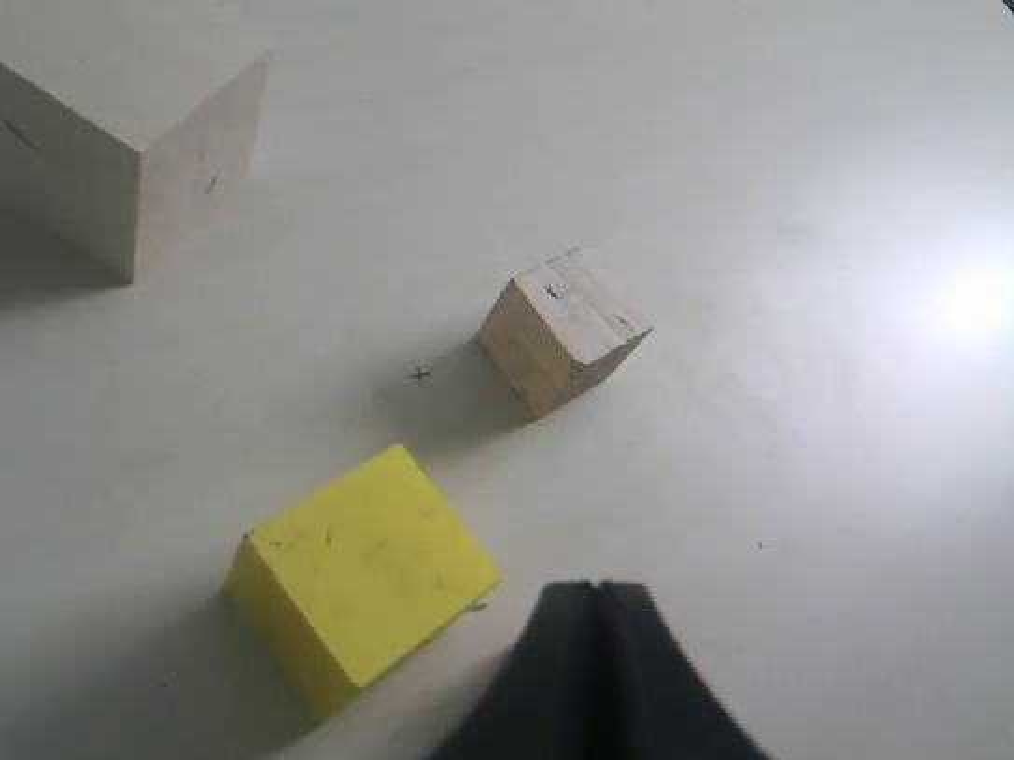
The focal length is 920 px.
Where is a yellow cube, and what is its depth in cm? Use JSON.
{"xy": [370, 564], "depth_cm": 29.4}
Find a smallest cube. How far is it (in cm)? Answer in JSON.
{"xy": [557, 331], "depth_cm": 38.6}
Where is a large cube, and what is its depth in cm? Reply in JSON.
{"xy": [131, 98], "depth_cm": 31.6}
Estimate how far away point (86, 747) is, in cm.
29.1
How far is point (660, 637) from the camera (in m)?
0.100
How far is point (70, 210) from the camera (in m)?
0.349
